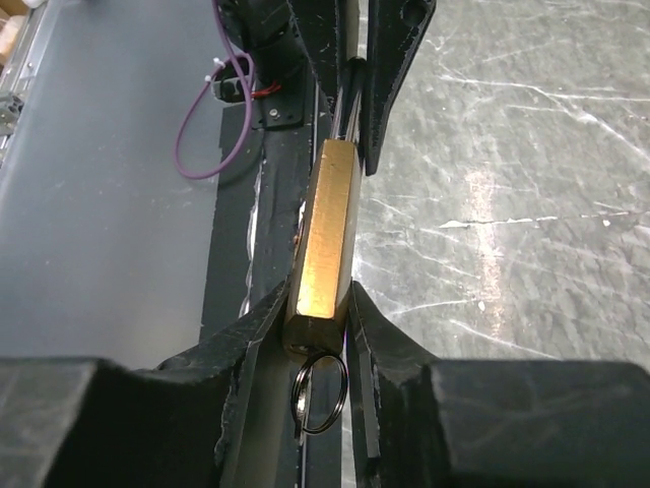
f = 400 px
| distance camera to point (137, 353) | 44 centimetres |
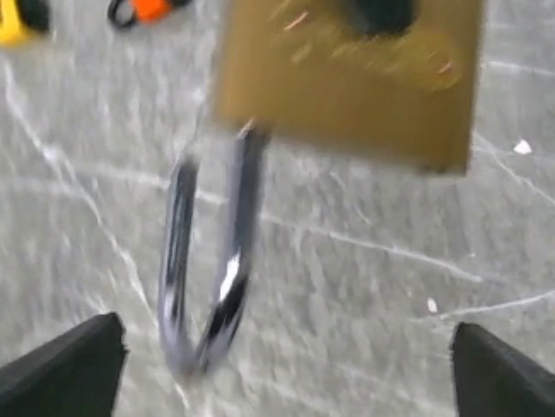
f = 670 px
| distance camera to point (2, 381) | 10 centimetres |
